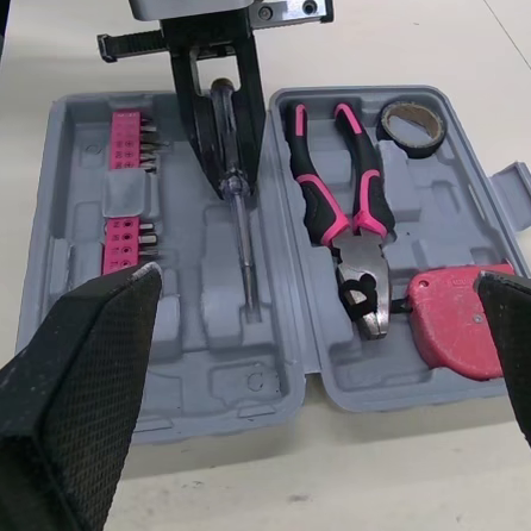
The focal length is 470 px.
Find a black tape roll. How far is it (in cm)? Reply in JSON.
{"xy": [411, 113], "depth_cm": 30.0}
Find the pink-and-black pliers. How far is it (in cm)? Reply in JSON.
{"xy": [355, 239], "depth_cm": 24.0}
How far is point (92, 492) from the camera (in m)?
0.066
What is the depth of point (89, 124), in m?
0.277
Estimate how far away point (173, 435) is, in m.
0.183
